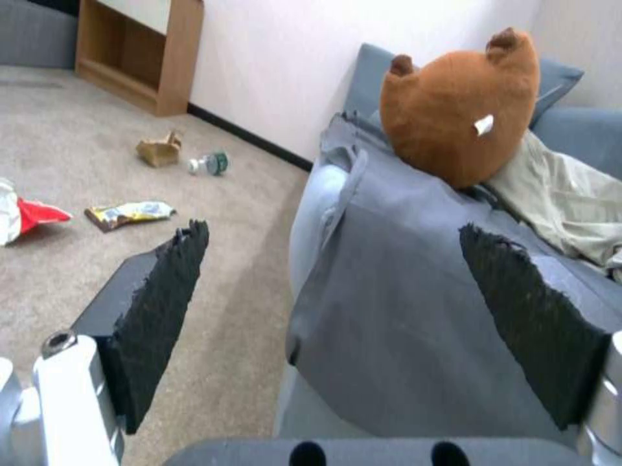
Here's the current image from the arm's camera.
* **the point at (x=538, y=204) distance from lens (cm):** 57.9
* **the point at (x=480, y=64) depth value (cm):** 55.1
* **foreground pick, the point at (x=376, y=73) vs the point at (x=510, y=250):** point at (x=510, y=250)
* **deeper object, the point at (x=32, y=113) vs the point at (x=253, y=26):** point at (x=253, y=26)
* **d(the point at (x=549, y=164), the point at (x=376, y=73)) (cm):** 106.5
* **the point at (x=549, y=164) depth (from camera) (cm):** 60.5
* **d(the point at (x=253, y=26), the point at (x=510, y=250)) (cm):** 181.6
